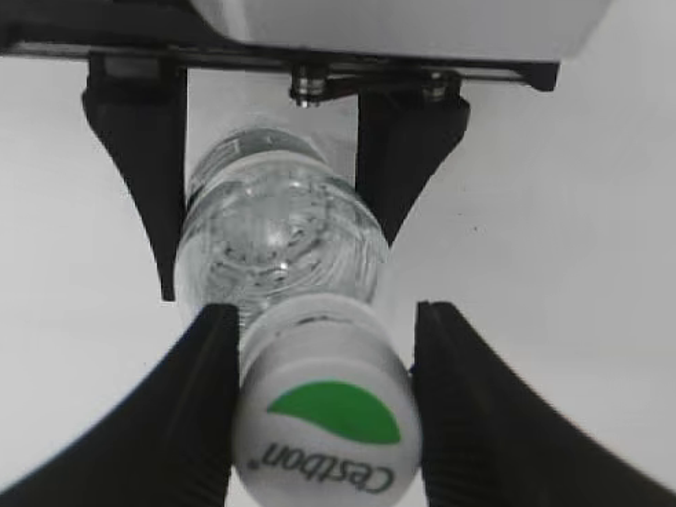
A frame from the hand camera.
distance camera to the white cap near (x=324, y=436): 10.5 centimeters
farther item, the surface at (x=439, y=338) vs the surface at (x=665, y=258): The surface at (x=665, y=258)
the surface at (x=233, y=274) z-depth: 15.2 centimeters
depth of the surface at (x=263, y=33): 9.9 centimeters
the surface at (x=545, y=270) distance from lens: 30.3 centimeters
